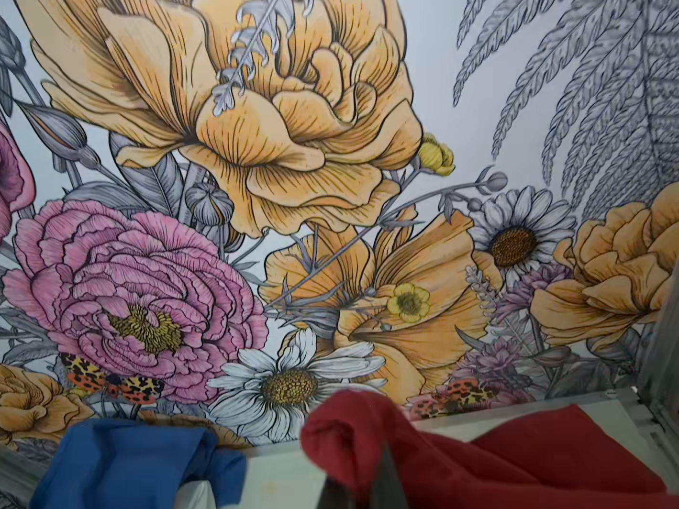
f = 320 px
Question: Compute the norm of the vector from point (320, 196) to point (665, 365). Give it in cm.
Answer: Around 53.9 cm

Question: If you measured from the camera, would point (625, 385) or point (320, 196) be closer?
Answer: Point (320, 196)

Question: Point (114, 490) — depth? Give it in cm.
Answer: Around 50.5 cm

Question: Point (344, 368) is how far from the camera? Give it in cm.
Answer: Around 50.3 cm

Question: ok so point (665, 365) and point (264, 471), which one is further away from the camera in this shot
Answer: Point (264, 471)

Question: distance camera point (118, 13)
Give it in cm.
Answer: Around 28.9 cm

